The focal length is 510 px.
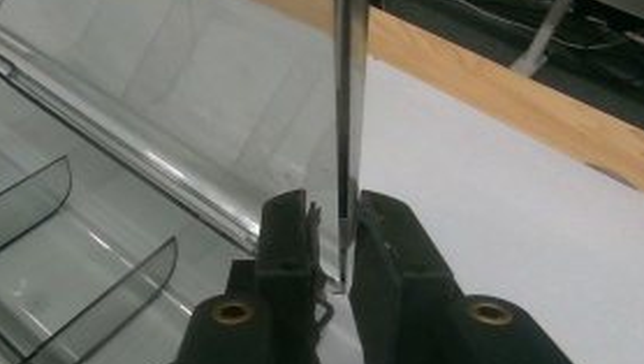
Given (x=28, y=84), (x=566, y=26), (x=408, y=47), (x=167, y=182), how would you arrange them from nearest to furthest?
(x=167, y=182) < (x=28, y=84) < (x=408, y=47) < (x=566, y=26)

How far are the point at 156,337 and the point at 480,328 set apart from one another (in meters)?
0.133

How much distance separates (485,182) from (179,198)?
0.522 feet

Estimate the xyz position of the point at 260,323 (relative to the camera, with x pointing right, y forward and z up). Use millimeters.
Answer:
(-8, 66, -19)

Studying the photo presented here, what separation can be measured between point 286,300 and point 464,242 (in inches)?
6.57

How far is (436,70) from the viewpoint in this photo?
0.364 metres

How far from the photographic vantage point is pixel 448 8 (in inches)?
71.52

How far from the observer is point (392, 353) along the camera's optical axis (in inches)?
3.05

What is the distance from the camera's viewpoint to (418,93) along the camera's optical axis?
30.1 centimetres

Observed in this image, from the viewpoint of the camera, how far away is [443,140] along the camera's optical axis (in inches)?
10.83

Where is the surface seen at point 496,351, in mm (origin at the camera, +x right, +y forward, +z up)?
(21, 62, -21)

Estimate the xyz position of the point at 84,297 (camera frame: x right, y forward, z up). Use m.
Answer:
(-0.086, 0.174, -0.042)

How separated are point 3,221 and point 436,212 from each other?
184mm

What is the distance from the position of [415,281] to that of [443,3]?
1920 millimetres

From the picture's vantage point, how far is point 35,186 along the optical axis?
0.185 meters

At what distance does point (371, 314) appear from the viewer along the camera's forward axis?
87 millimetres

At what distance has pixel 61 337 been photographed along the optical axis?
14.1 centimetres

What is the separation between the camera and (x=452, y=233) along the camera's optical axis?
229 mm

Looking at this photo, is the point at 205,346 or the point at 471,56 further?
the point at 471,56

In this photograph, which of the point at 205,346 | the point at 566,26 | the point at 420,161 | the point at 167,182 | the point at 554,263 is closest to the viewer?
the point at 205,346

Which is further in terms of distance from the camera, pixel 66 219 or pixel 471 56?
pixel 471 56

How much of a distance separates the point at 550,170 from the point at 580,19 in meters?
1.873

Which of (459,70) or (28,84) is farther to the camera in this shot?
(459,70)
